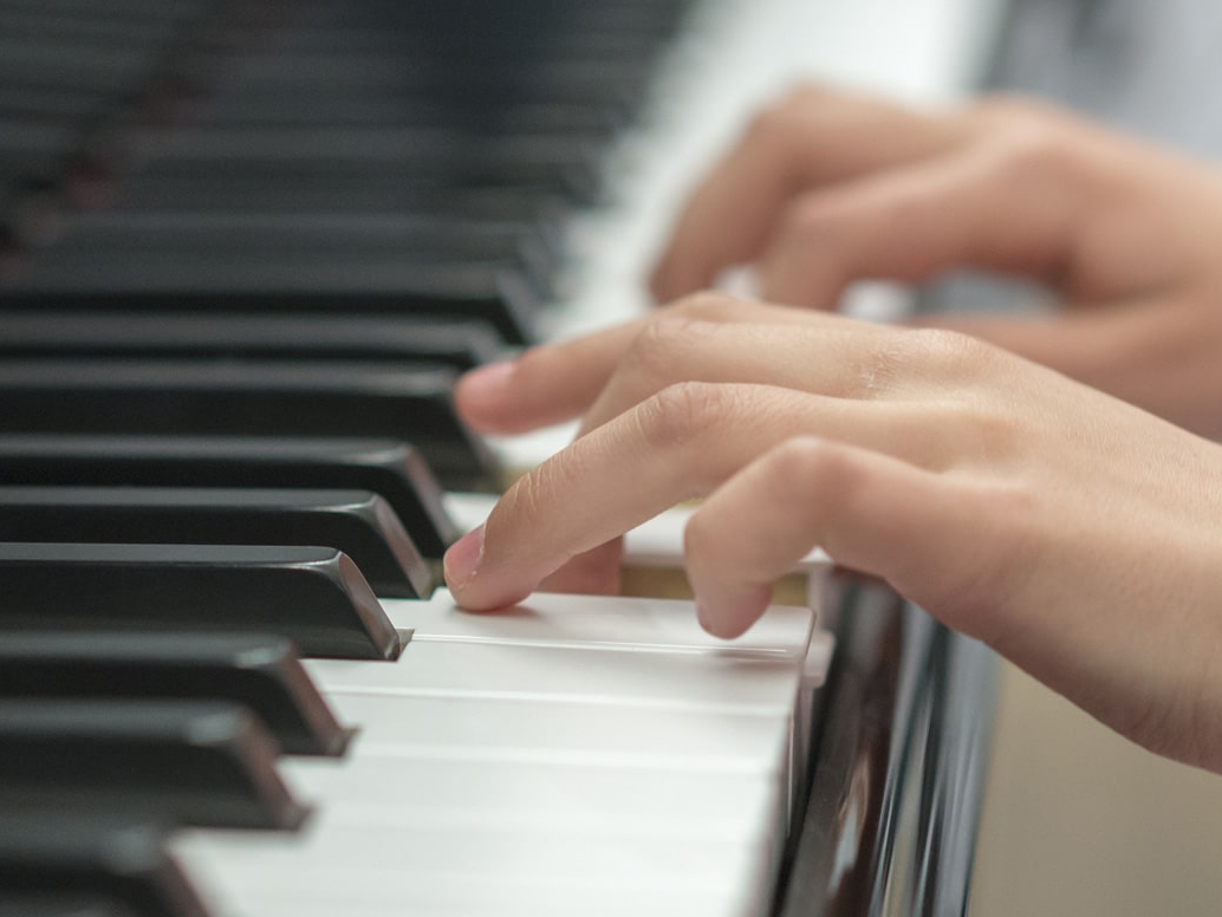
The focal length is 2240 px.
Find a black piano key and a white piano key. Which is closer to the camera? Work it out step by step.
Black piano key: pixel (310, 233), depth ≈ 37.5 cm
White piano key: pixel (569, 675), depth ≈ 25.4 cm
Depths: 25.4 < 37.5
Answer: white piano key
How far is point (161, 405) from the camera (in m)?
0.31
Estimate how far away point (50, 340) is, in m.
0.33
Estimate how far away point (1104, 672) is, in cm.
26.0
